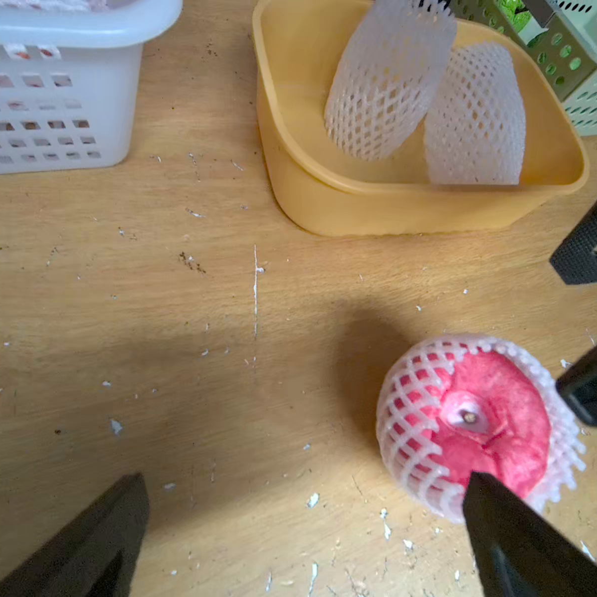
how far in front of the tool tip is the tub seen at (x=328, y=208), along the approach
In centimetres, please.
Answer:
Approx. 14.1 cm
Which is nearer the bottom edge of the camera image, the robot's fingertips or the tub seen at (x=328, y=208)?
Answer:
The robot's fingertips
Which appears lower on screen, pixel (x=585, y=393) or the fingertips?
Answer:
The fingertips
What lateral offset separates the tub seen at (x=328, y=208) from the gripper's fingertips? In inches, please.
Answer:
Right 0.7 in
